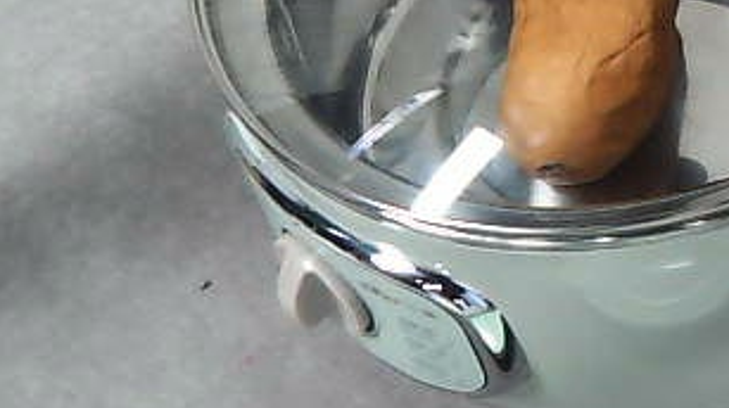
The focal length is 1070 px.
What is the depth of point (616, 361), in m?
0.295
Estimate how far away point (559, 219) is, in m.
0.255
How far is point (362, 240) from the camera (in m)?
0.290
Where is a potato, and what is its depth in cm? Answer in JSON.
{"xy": [590, 69], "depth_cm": 31.7}
